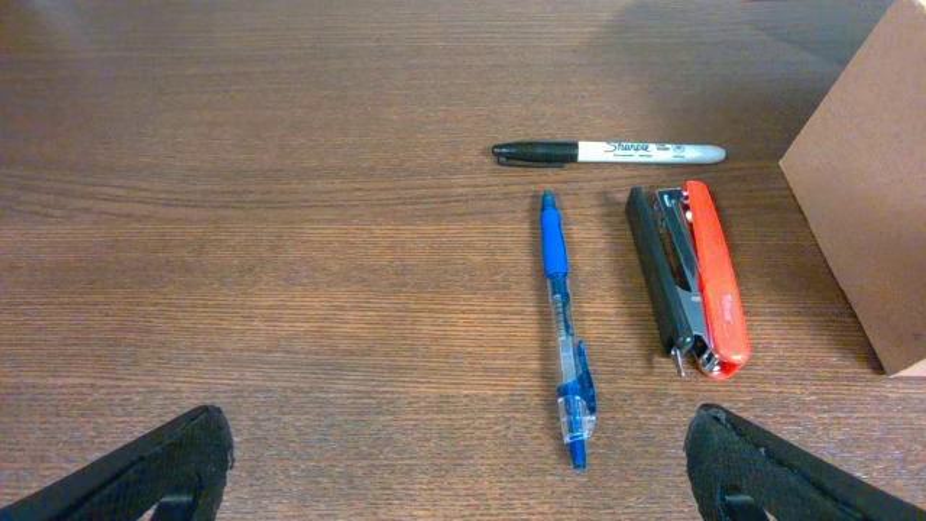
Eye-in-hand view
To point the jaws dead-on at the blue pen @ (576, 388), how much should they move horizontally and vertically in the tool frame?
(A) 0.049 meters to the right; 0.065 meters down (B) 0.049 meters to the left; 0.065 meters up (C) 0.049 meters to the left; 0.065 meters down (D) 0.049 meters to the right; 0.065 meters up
(A) 0.049 meters to the right; 0.065 meters down
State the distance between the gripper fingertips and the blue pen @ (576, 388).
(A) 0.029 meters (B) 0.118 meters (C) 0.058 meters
(B) 0.118 meters
